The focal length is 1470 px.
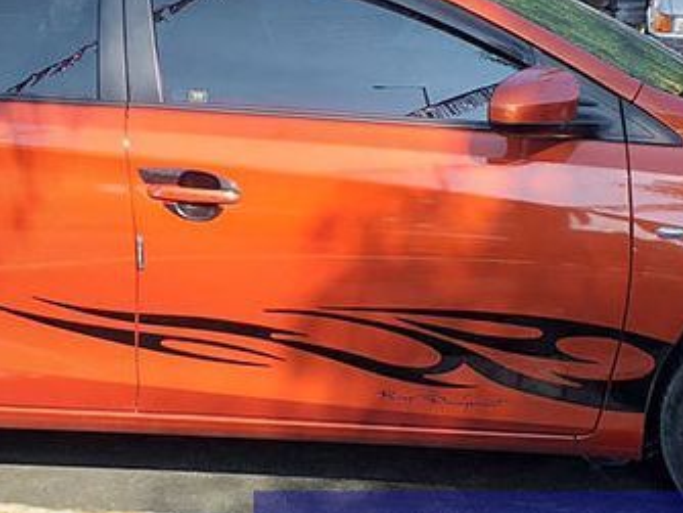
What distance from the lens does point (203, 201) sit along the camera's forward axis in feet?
12.5

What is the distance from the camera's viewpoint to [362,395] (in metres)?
3.94

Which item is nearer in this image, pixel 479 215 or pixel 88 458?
pixel 479 215

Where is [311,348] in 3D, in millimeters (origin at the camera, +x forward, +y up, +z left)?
(3908, -242, 79)

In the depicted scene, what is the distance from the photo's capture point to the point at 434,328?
3.86 meters

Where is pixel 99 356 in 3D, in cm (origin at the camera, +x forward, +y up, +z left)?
(400, -27, 66)

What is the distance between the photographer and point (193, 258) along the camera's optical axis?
152 inches

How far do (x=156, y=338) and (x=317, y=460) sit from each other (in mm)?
794

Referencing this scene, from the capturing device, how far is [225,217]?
151 inches

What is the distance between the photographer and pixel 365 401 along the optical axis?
3.95m

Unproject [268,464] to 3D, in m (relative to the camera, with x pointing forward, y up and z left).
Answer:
(4.47, -0.63, 0.22)

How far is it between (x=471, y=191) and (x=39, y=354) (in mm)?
1260

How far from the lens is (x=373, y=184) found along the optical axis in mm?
3798

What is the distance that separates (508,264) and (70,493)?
147cm

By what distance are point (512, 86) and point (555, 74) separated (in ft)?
0.42

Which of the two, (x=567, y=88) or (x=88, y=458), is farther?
(x=88, y=458)

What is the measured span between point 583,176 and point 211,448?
152cm

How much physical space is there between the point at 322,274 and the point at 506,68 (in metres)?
0.74

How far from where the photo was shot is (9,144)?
12.8ft

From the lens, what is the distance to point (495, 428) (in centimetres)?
397
